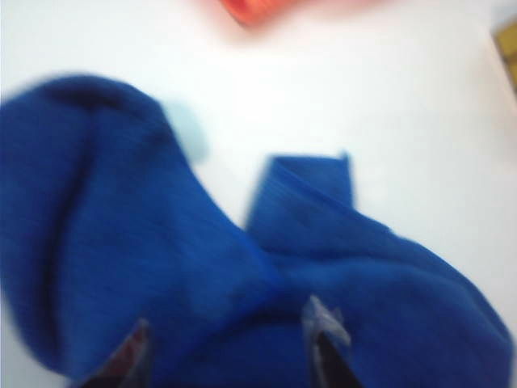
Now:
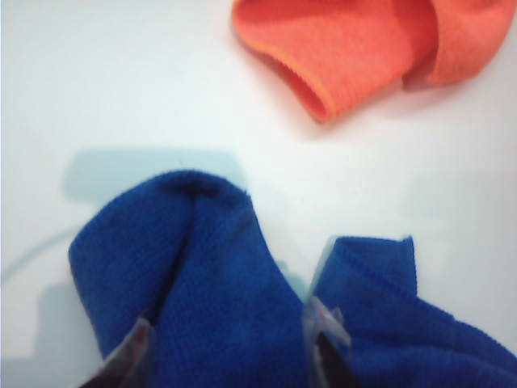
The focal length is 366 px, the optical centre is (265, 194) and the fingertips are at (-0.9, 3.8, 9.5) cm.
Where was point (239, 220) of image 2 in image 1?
[150, 133]
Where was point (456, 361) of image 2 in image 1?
[395, 273]
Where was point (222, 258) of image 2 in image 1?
[133, 176]
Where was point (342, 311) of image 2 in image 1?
[277, 230]
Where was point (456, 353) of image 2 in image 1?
[394, 265]
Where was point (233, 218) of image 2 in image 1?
[144, 132]
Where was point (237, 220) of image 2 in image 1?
[149, 134]
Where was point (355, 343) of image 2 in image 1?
[290, 260]
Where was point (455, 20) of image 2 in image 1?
out of view
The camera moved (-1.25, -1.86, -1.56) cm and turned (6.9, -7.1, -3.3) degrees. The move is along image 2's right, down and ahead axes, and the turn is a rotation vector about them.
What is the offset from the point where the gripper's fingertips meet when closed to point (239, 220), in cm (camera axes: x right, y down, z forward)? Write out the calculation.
Match in image 1: (150, 133)
Lens distortion: small
Without the rotation = (150, 133) rotated by (-6.9, 7.1, 3.3) degrees = (202, 174)
Shift in y = 174 - 220 = -46 px
Pixels from centre = 174 - 194 = -20 px
Depth = (focal length * move down - pixels from centre * move ahead) / shift = (366 * (-1.86) - (-20) * (-1.56)) / (-46) = (-680.76 - 31.2) / (-46) = -711.96 / (-46) = 15.5 cm
Right of the camera = (x - centre x) * depth / focal length = (239 - 265) * 15.5 / 366 = -1.1 cm
Down from the camera = (y - centre y) * depth / focal length = (220 - 194) * 15.5 / 366 = 1.1 cm
From the fingertips = (right, down, depth) - fingertips = (-1.1, 1.1, 15.5) - (-0.9, 3.8, 9.5) = (-0.2, -2.7, 6.0) cm
Is that point where the fingertips would close? no
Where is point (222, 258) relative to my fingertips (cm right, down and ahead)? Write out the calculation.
Match in image 1: (133, 176)
Lens distortion: small
Without the rotation = (133, 176) rotated by (-6.9, 7.1, 3.3) degrees = (182, 214)
Shift in y = 214 - 258 = -44 px
Pixels from centre = 214 - 194 = 20 px
Depth = (focal length * move down - pixels from centre * move ahead) / shift = (366 * (-1.86) - 20 * (-1.56)) / (-44) = (-680.76 - (-31.2)) / (-44) = -649.56 / (-44) = 14.8 cm
Right of the camera = (x - centre x) * depth / focal length = (222 - 265) * 14.8 / 366 = -1.7 cm
Down from the camera = (y - centre y) * depth / focal length = (258 - 194) * 14.8 / 366 = 2.6 cm
From the fingertips = (right, down, depth) - fingertips = (-1.7, 2.6, 14.8) - (-0.9, 3.8, 9.5) = (-0.8, -1.2, 5.3) cm
Is that point where the fingertips would close? no
